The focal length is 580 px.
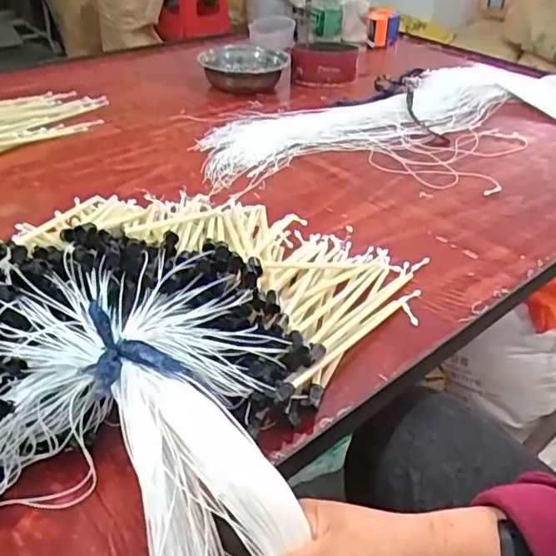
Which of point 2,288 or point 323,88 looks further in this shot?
point 323,88

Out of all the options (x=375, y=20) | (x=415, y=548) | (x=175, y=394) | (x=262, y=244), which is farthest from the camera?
(x=375, y=20)

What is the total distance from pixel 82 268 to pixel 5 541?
0.573 feet

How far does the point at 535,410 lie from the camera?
1.114m

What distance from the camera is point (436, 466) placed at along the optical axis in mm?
432

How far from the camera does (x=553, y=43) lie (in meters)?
2.532

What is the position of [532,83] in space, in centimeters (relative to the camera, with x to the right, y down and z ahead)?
(48.7, -37.2, 110.2)

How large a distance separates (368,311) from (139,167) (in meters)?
0.395

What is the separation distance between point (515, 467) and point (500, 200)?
39.2cm

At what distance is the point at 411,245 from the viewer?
0.622 metres

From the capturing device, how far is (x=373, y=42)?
1.291 m

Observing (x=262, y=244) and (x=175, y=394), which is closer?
(x=175, y=394)

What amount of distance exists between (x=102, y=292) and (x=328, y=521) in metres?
0.208

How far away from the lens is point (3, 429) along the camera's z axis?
0.344 metres

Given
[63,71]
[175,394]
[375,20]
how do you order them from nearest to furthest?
1. [175,394]
2. [63,71]
3. [375,20]

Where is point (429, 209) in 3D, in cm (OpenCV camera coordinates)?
(18.2, -8.2, 68.8)

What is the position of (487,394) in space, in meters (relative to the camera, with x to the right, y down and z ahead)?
(0.406, 0.227, 1.117)

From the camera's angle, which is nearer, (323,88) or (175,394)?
(175,394)

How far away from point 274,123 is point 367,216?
27.4cm

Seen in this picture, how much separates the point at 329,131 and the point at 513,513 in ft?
2.048

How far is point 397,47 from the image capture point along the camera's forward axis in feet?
4.311

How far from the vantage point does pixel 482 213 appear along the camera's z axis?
0.690 metres

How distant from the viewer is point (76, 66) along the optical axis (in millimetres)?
1048
